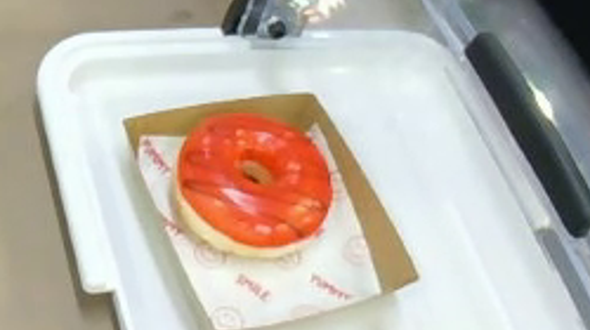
The physical width of the red-glazed donut comes out to 88 mm.
The red-glazed donut lies at roughly 471 mm from the camera.
